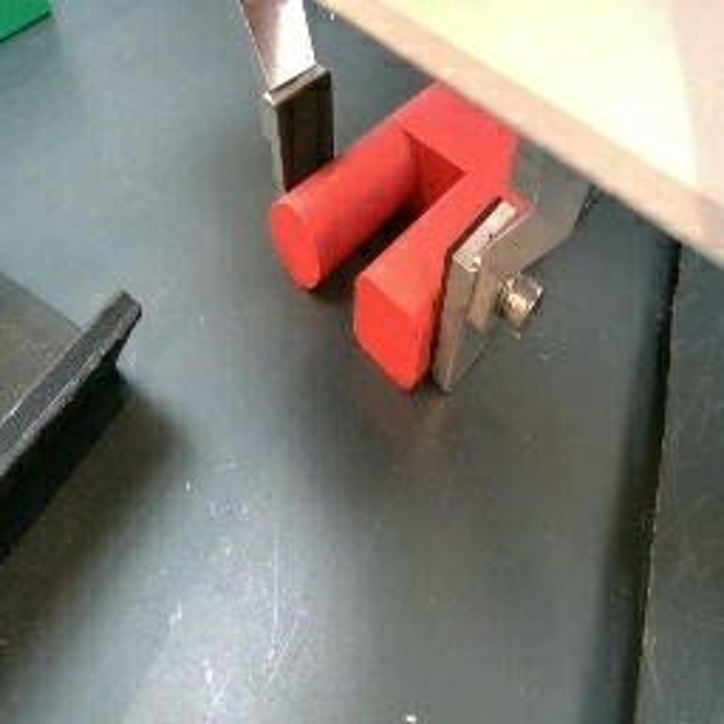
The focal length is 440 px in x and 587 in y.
What's the as-the-crow-flies distance from the spot at pixel 388,575 to the spot at pixel 473,666?
A) 2.4 cm
B) 3.5 cm
A
How far into the scene is the spot at pixel 165,134, counting from the camera?
A) 9.4 cm
B) 19.0 cm
B
Say the depth of the spot at pixel 417,332.
A) 61.8 cm
B) 12.2 cm
C) 36.0 cm
D) 20.9 cm
B
Say whether the spot at pixel 651,431 sits closer to the lens than the spot at pixel 606,598 does.
A) No
B) Yes
A
Camera-to-spot at pixel 527,238 range?
A) 21.0 cm
B) 10.1 cm
B
So how far is the spot at pixel 165,134 from the spot at pixel 417,332?
A) 42.7 cm
B) 29.3 cm
C) 20.1 cm
D) 13.8 cm
D
